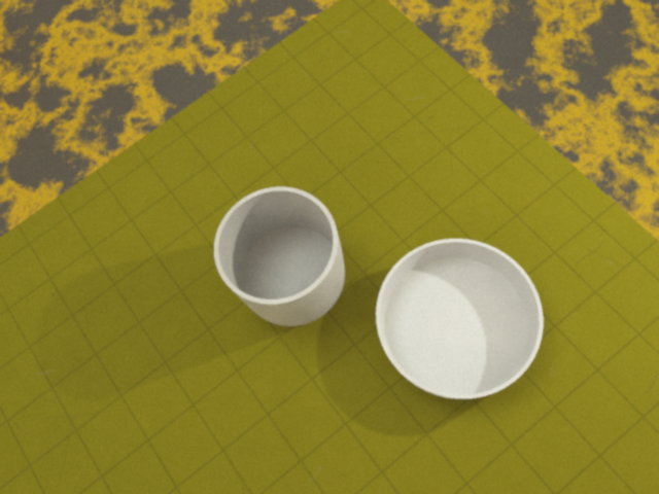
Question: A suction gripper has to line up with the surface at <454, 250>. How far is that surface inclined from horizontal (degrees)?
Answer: 83°

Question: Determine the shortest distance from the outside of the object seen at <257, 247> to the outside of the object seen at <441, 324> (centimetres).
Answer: 3 centimetres

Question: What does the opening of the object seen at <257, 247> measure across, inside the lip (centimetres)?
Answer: 8 centimetres

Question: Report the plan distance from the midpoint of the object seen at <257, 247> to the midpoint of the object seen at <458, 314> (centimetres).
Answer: 14 centimetres

